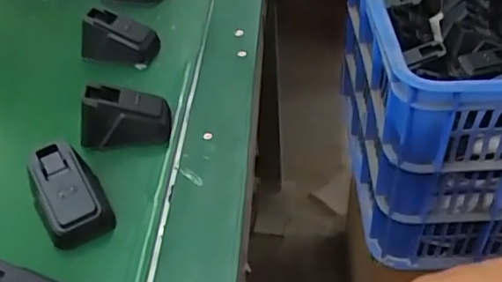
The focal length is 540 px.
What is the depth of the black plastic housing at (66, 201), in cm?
36.3
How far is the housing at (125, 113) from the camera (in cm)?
41.7
